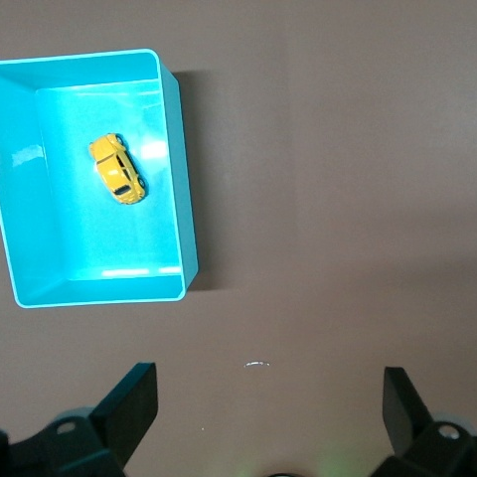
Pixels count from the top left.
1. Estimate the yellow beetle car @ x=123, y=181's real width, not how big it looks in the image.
48 millimeters
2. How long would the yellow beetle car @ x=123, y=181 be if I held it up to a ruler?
106 millimeters
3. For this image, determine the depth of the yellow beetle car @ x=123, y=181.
563 millimeters
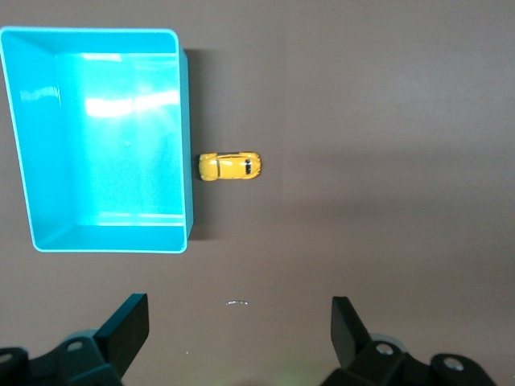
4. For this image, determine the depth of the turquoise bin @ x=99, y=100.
530 millimeters
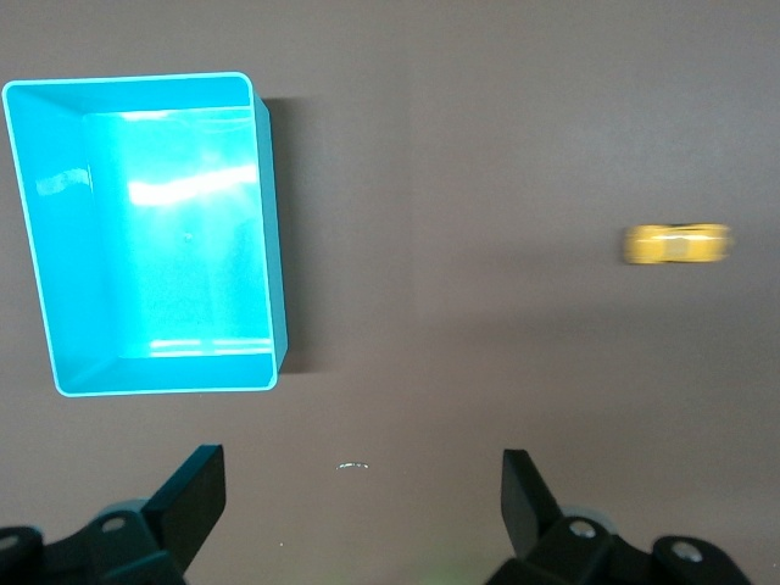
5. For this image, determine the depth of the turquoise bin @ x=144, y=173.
562 millimeters
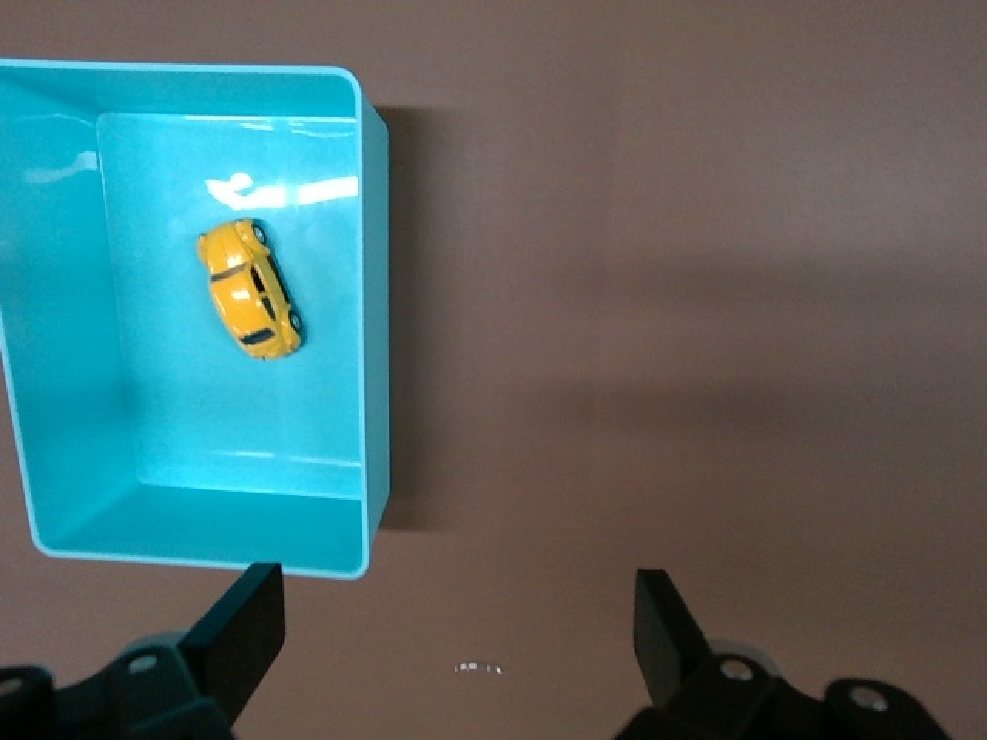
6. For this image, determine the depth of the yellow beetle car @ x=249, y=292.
432 millimeters
